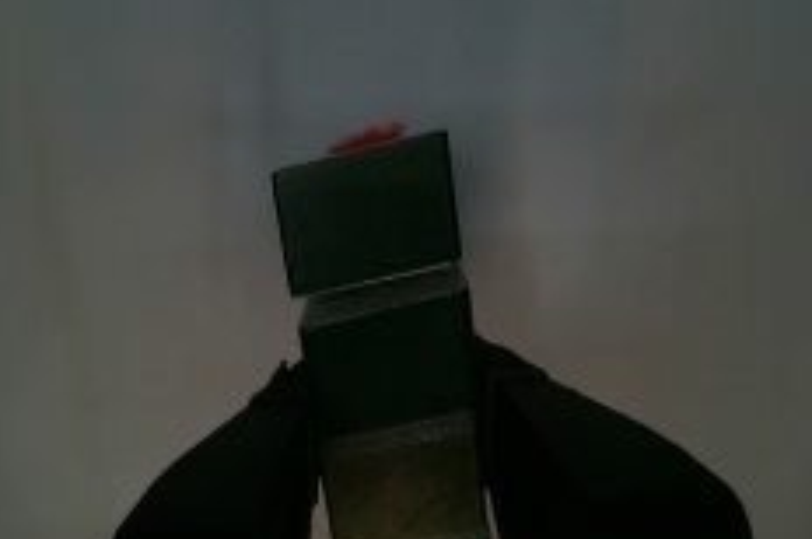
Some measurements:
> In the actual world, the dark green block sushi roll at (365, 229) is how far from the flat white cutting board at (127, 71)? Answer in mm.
99 mm
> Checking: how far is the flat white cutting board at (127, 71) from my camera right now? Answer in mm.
167 mm
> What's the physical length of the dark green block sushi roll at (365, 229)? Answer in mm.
37 mm
